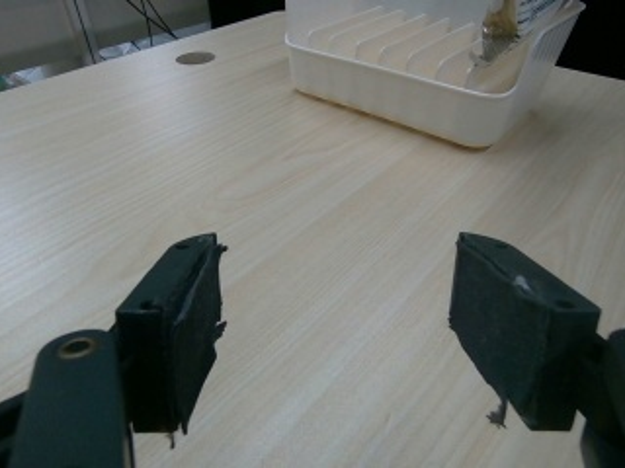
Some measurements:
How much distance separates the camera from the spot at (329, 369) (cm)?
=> 20 cm.
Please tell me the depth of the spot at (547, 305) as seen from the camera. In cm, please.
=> 7 cm.
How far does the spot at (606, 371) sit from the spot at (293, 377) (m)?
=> 0.15 m.
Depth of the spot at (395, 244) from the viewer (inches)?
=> 11 in.
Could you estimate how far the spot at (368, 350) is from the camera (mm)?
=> 208 mm.
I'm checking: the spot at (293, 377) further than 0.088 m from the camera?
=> Yes.
